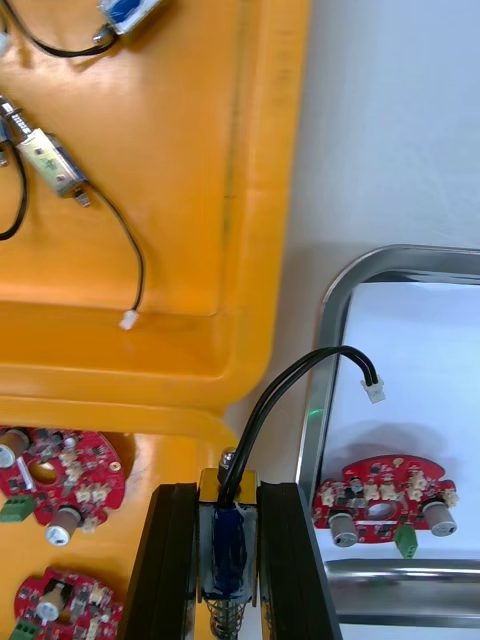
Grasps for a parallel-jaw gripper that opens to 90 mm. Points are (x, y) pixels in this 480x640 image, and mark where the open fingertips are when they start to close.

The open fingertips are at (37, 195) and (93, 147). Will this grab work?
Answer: Yes

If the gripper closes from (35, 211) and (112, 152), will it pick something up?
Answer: Yes

